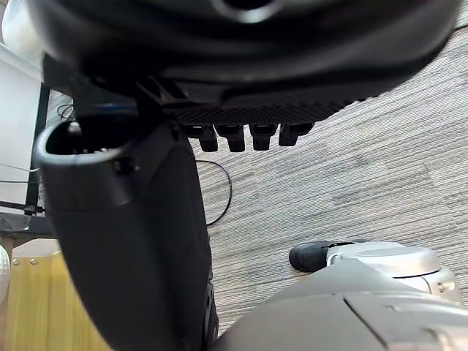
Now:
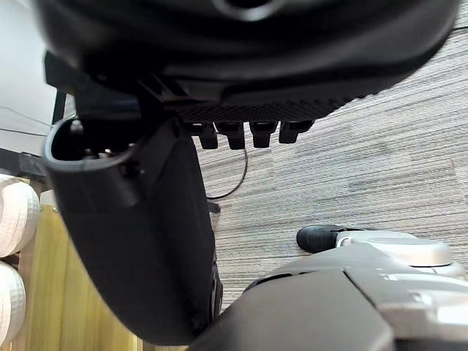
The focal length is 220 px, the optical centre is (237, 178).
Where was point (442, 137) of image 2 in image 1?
[412, 144]
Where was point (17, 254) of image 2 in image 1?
out of view
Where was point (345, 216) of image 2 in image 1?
[333, 231]
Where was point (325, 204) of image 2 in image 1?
[313, 220]
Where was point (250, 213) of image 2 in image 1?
[240, 238]
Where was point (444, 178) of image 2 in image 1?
[421, 183]
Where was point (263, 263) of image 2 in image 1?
[259, 290]
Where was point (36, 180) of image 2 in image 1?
[7, 237]
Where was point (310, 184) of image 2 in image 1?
[295, 202]
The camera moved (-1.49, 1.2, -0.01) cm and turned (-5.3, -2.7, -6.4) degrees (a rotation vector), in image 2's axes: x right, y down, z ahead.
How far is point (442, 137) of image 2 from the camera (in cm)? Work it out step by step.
Same point in image 1: (412, 144)
Lens distortion: small
Corrected for the turn = (412, 144) rotated by (5.3, 2.7, 6.4) degrees = (437, 143)
Parallax in y = 143 - 137 = 6 px, too small to triangulate
Depth ≈ 48.3 cm
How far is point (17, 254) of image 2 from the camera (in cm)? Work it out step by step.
Same point in image 1: out of view, so can't triangulate
Depth ≈ 23.9 cm
